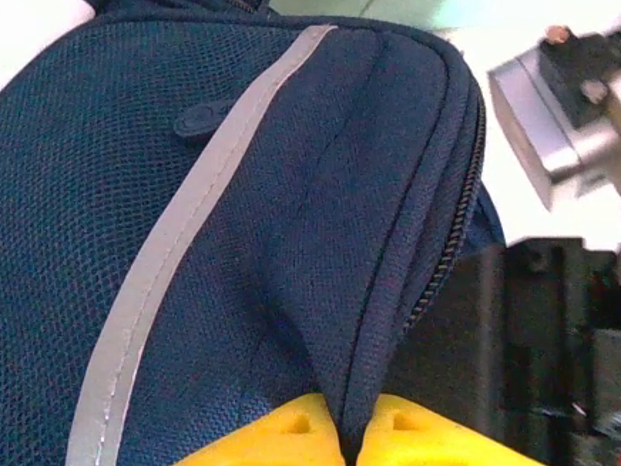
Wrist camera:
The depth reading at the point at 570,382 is 12.5 centimeters.
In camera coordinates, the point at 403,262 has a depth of 9.1 centimeters.
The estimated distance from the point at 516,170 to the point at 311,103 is 29.9 centimeters.
